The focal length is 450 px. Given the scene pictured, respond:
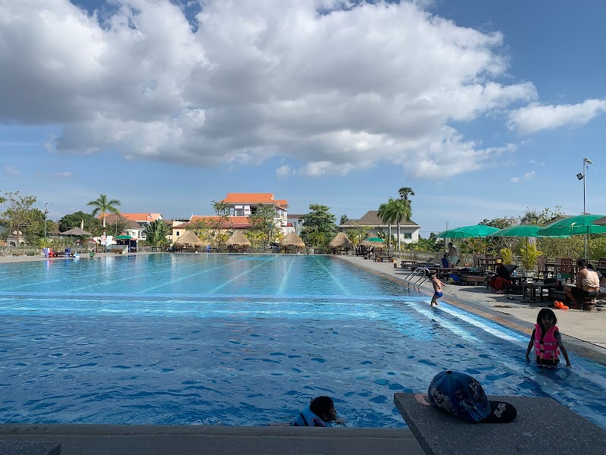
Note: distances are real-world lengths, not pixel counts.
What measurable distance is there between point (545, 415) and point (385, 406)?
9.50 feet

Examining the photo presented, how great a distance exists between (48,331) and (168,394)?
195 inches

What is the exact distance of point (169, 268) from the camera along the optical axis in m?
27.9

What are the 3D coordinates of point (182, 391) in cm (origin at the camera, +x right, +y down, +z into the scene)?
(-151, 207, 562)

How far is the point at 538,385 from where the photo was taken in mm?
5738

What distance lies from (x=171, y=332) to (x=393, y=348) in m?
4.39

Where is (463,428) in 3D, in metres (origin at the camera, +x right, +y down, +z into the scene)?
(0.84, 1.05, 2.33)

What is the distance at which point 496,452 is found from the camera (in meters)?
2.04

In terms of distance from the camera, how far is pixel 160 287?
56.3 feet

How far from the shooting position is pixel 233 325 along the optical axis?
9.72m

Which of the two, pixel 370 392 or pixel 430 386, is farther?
pixel 370 392

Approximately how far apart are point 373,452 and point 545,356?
164 inches

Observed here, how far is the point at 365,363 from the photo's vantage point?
6.91 m

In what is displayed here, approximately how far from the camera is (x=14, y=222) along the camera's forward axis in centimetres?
5603

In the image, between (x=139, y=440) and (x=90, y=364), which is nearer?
(x=139, y=440)

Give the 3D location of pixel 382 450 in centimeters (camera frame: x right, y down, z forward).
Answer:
(57, 160, 321)

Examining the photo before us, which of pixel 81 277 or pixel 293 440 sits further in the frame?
pixel 81 277

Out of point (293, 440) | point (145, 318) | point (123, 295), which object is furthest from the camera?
point (123, 295)

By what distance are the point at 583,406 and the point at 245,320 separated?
698 centimetres

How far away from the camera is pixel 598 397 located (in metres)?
5.19

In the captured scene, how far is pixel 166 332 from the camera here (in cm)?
899

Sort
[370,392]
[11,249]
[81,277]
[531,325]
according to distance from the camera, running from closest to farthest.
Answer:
1. [370,392]
2. [531,325]
3. [81,277]
4. [11,249]

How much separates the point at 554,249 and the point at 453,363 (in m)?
24.2
